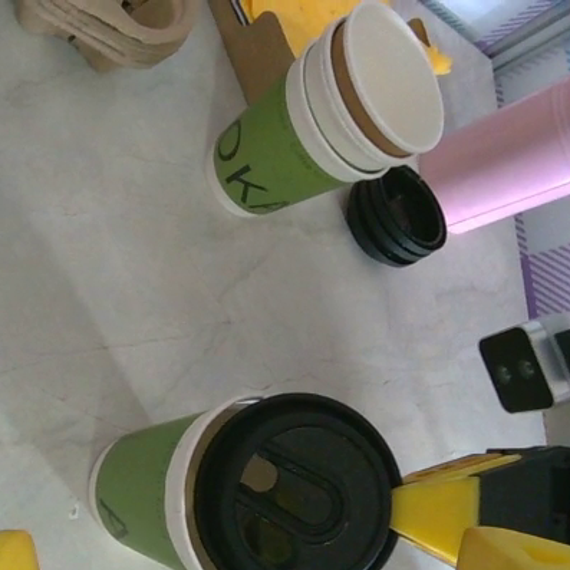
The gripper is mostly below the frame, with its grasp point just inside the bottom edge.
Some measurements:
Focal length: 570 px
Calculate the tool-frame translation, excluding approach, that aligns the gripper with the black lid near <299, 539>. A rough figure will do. 22 millimetres right and 92 millimetres down
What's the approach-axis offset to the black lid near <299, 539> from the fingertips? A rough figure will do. 96 millimetres
